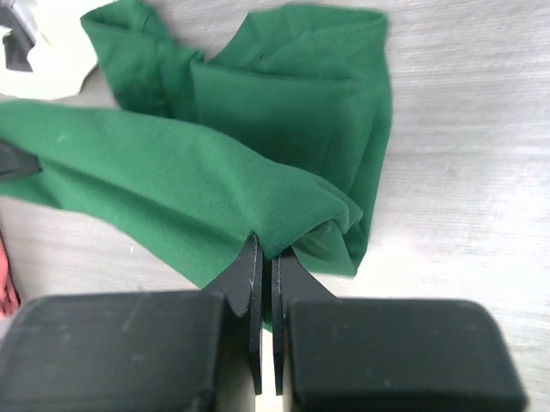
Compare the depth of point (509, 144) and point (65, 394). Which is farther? point (509, 144)
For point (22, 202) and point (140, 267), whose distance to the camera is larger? point (22, 202)
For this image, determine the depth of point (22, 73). approximately 33.3 cm
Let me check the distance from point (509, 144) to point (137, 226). approximately 23.5 cm
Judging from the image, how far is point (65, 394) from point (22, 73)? approximately 41.2 cm
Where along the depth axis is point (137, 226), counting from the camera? approximately 19.0 cm
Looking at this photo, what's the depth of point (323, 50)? approximately 22.8 cm
